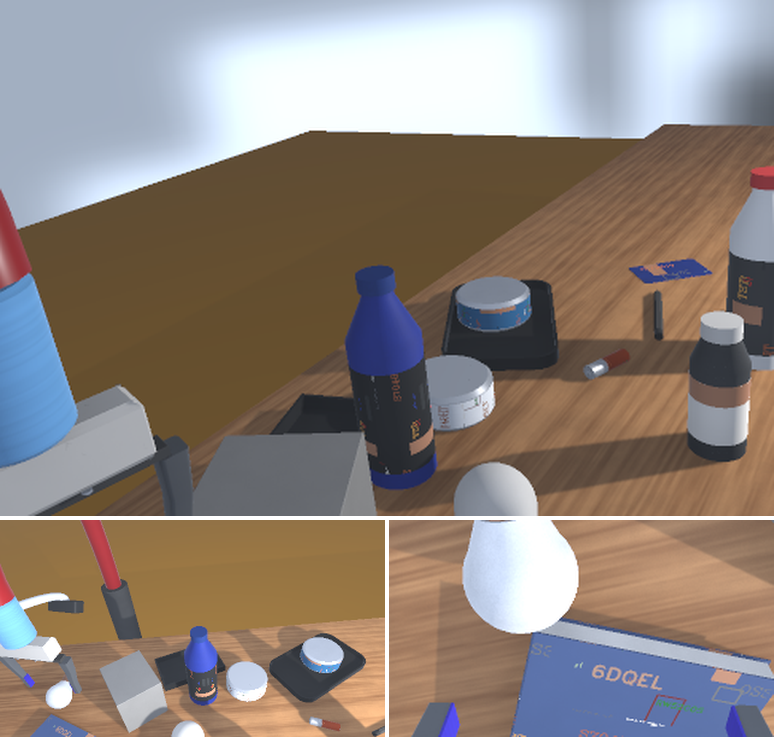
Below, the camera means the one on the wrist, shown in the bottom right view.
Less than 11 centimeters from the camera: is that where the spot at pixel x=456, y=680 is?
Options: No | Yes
No
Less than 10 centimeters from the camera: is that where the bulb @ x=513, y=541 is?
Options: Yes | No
No
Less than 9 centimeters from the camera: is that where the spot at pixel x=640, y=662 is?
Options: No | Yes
No
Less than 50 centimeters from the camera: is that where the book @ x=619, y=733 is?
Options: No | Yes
Yes
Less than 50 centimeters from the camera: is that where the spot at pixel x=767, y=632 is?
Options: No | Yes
Yes
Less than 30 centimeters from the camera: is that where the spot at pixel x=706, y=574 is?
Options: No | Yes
Yes
